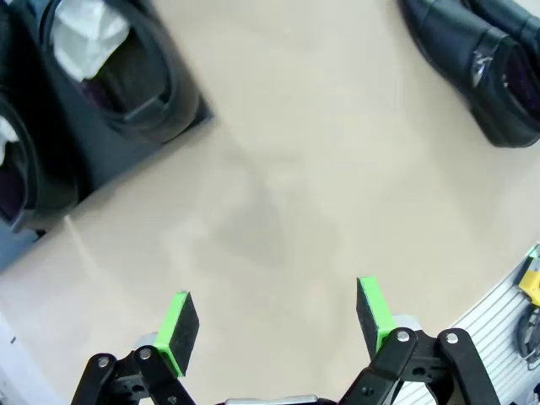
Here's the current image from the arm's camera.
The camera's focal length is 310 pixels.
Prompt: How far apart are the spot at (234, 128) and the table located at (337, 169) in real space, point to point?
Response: 12.2cm

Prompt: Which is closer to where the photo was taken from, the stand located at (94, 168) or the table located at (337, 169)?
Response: the stand

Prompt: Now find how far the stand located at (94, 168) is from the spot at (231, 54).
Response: 19.3cm

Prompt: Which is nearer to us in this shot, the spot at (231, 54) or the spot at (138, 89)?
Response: the spot at (138, 89)

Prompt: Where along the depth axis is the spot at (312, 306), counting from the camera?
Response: 33.9cm

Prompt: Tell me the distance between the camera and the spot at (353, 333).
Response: 34.3cm

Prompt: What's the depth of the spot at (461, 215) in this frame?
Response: 33.8cm

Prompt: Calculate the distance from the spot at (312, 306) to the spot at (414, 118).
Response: 25.3cm

